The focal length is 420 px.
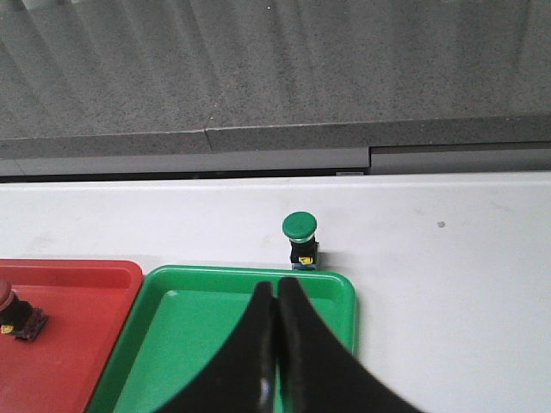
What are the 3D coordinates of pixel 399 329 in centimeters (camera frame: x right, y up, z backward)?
(13.0, -13.6, -43.7)

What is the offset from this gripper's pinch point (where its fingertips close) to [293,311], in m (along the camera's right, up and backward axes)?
(0.001, 0.007, 0.024)

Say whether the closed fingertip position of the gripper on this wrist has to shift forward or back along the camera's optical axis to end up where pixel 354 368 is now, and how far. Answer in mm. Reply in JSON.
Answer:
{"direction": "back", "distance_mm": 44}

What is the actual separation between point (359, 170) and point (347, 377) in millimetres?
565

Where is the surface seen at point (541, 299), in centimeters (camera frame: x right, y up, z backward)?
(27.2, -10.5, -43.3)

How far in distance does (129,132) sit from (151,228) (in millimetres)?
146

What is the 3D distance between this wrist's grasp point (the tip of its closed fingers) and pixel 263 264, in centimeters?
41.2

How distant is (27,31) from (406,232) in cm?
101.6

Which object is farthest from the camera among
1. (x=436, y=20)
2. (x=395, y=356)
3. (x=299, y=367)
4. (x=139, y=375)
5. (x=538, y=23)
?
(x=436, y=20)

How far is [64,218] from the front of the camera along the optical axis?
663mm

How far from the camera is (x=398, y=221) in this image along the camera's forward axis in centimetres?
53.8

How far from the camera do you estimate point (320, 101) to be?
59.3 cm

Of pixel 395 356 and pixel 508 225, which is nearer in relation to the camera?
pixel 395 356

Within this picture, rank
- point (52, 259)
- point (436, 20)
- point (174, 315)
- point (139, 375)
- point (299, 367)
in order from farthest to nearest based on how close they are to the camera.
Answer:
point (436, 20)
point (52, 259)
point (174, 315)
point (139, 375)
point (299, 367)

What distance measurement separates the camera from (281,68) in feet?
2.235

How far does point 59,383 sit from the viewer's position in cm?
46.0

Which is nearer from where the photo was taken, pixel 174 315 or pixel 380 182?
pixel 174 315

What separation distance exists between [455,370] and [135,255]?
0.408 metres

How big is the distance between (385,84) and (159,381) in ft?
1.531

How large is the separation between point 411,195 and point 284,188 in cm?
17.7

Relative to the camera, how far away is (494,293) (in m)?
0.446

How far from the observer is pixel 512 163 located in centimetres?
56.4

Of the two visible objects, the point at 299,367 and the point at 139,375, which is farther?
the point at 139,375

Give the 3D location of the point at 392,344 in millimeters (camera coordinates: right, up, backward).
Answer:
(119, -148, -427)

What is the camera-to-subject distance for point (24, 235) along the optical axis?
650 mm

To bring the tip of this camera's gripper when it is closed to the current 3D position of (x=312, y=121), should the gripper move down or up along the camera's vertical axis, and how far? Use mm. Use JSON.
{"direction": "up", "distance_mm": 131}

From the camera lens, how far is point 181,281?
513 millimetres
